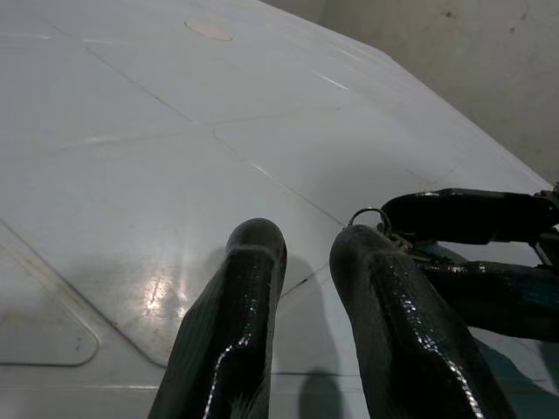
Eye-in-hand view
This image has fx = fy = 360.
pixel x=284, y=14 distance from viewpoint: 73 centimeters
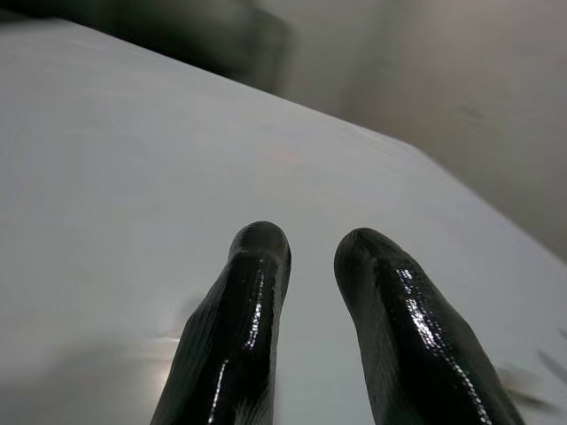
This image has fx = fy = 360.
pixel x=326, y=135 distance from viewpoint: 73 centimeters
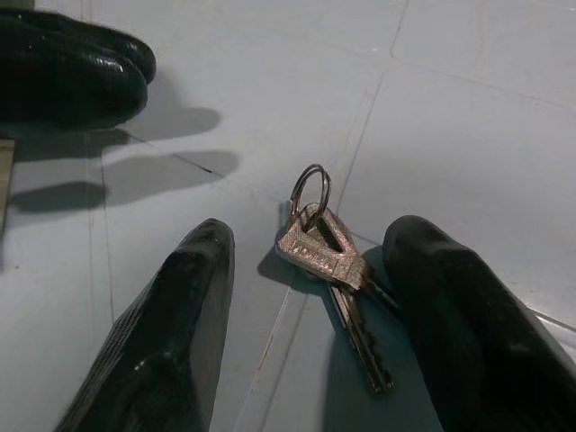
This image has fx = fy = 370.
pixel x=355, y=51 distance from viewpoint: 17 centimeters
